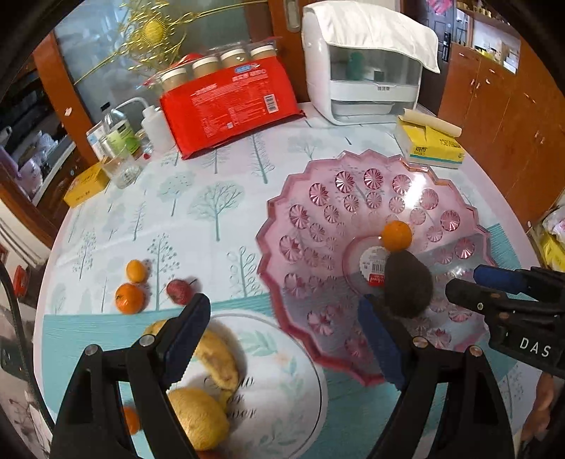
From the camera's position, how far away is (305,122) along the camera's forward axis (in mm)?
452

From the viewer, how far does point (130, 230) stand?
334mm

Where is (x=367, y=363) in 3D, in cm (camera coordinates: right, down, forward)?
(6.8, 9.8, 14.2)

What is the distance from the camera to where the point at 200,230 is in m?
0.312

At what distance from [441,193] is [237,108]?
0.399 meters

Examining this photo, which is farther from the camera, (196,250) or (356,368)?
(196,250)

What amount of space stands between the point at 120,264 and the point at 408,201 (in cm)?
46.2

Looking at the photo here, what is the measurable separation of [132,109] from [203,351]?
0.582 meters

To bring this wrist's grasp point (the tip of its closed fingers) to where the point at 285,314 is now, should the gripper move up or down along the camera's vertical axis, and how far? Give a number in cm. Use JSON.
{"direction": "down", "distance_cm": 2.5}

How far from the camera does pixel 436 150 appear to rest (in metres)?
0.306

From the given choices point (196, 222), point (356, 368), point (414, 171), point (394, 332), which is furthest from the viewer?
point (196, 222)

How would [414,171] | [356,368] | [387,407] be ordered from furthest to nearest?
[414,171], [387,407], [356,368]

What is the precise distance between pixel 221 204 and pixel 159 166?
0.245 meters

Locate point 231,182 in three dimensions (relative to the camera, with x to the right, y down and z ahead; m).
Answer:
(-0.087, -0.099, 0.362)

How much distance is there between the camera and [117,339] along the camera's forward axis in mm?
225

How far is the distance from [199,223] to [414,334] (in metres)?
0.322

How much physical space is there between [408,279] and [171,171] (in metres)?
0.469

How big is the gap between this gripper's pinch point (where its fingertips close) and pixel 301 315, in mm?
56

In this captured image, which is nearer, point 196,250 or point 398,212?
point 398,212

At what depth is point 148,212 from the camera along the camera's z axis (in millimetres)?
352

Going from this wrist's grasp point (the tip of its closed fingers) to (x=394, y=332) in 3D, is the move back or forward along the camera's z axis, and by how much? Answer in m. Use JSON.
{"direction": "back", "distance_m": 0.053}

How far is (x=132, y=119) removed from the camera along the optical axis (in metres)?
0.418

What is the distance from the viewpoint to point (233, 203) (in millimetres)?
334

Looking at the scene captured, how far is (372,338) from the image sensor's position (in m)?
0.091

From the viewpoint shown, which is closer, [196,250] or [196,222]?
[196,250]

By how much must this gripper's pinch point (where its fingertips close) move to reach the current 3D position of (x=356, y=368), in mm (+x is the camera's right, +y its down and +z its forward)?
(57, 63, 6)

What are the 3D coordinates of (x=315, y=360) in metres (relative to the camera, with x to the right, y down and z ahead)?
(0.025, 0.090, 0.142)
